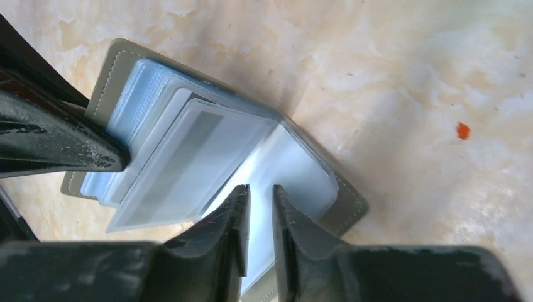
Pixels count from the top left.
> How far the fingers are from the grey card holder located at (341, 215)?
4.6 centimeters
